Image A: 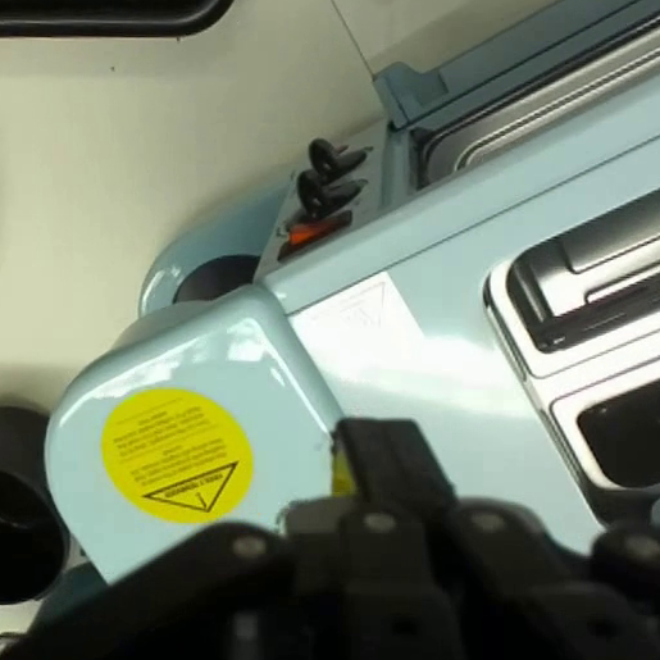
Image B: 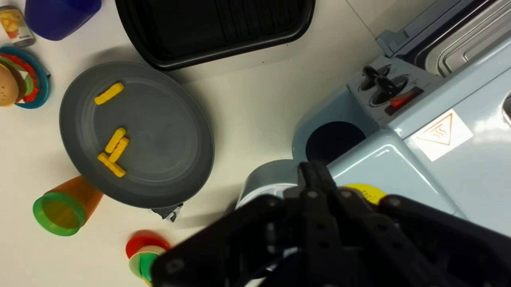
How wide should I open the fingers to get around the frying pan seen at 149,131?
25.1 cm

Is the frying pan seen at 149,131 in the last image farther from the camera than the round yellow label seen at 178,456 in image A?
yes

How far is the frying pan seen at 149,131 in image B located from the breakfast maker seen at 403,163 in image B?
38.5 cm

